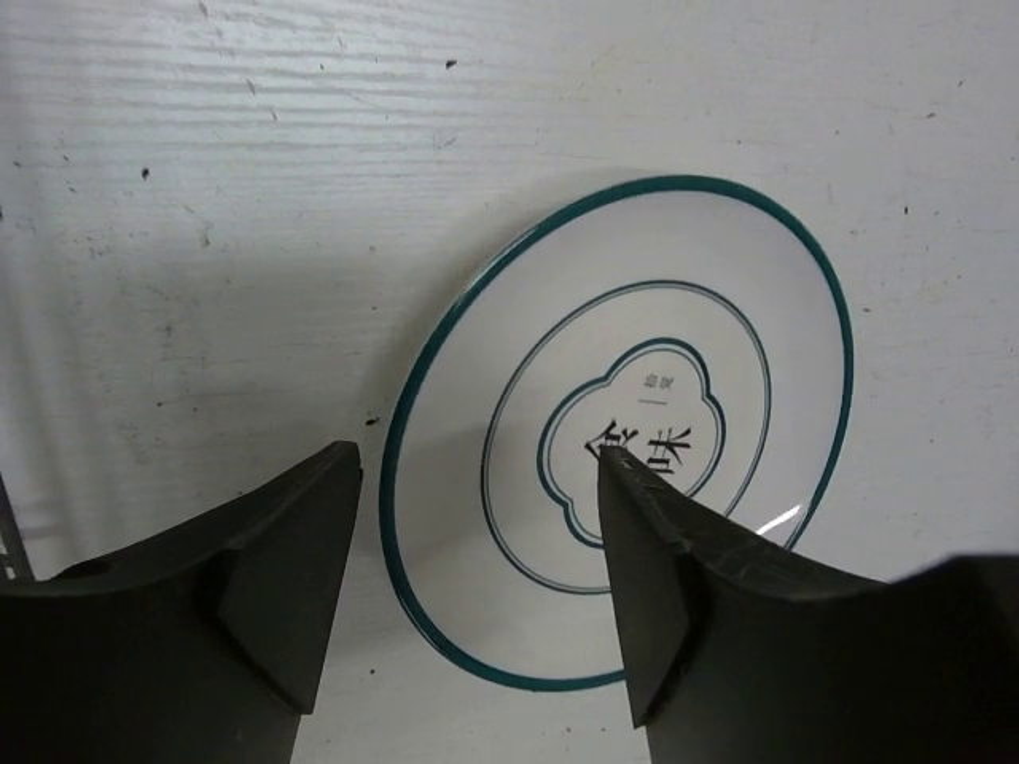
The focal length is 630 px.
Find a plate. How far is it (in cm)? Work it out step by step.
Position in the image: (666, 319)
Edge pixels: (395, 591), (827, 260)
Size in pixels = √((827 - 395)² + (591 - 260)²) = 544 px
Real size ≈ 19.6 cm
Distance = focal length × real size / size in pixels = 630 × 19.6 / 544 = 22.7 cm
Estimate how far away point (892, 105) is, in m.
0.225
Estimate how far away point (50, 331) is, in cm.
15.6
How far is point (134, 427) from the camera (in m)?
0.169
